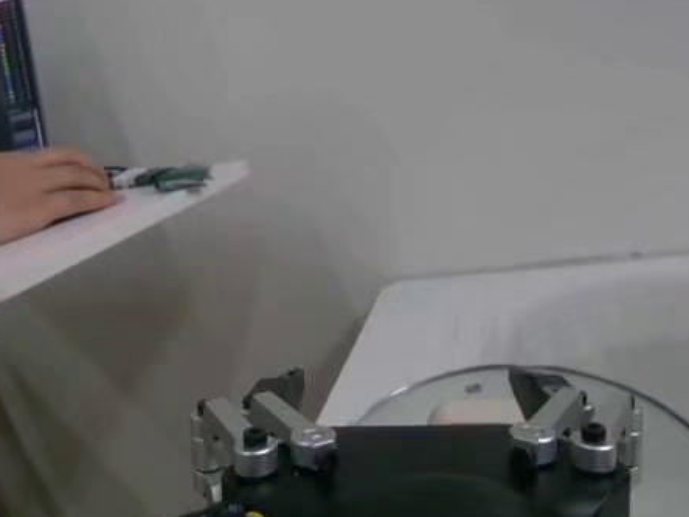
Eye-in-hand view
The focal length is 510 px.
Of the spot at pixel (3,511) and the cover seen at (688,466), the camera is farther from the spot at pixel (3,511).
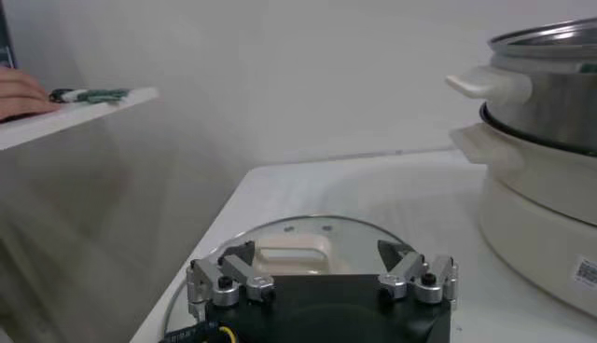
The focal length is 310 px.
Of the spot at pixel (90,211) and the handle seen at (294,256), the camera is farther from the spot at pixel (90,211).
